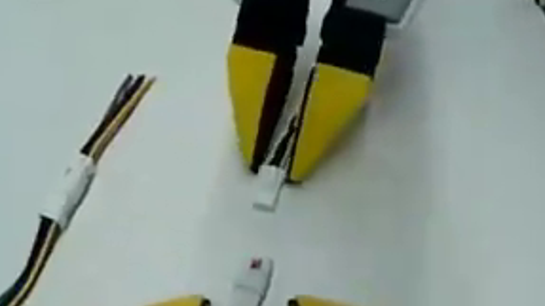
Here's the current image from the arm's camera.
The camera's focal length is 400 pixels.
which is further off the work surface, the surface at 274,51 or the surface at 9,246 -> surface at 274,51
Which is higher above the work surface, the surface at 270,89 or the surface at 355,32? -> surface at 355,32
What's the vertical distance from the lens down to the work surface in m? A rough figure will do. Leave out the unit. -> 0.14
